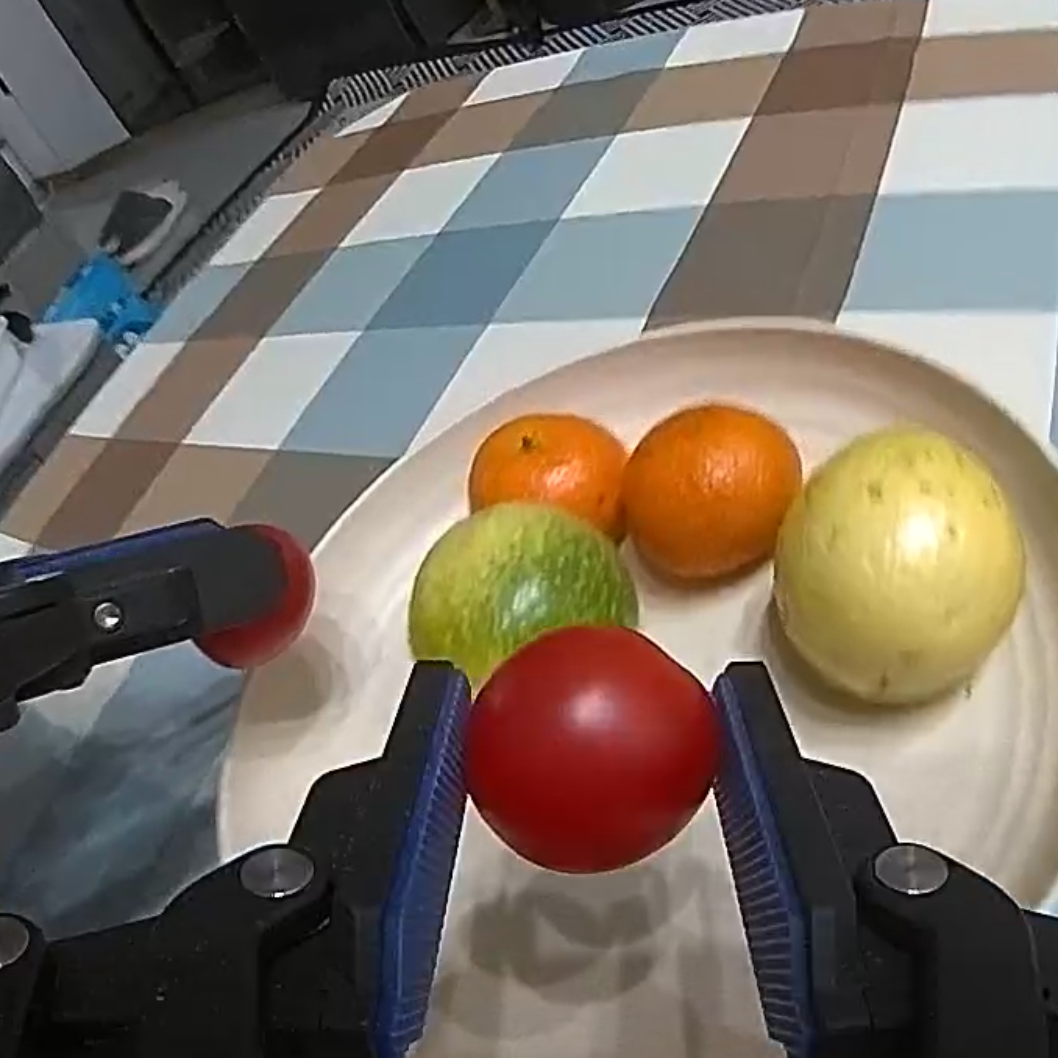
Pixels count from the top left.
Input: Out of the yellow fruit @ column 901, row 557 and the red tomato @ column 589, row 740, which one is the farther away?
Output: Looks like the yellow fruit.
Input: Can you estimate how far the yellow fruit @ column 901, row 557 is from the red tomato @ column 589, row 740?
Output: Roughly 81mm in a straight line.
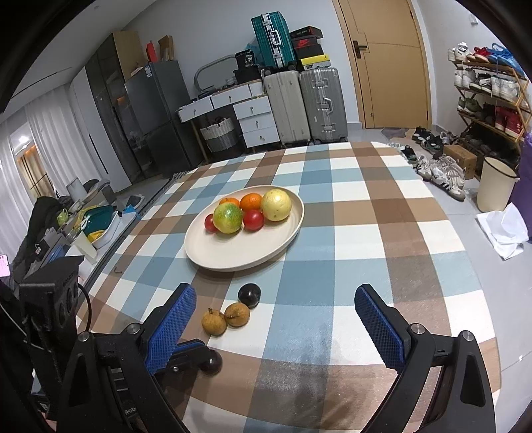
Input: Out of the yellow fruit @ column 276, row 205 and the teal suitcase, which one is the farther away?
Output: Looks like the teal suitcase.
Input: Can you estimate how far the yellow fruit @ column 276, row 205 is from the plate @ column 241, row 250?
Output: Roughly 88mm in a straight line.
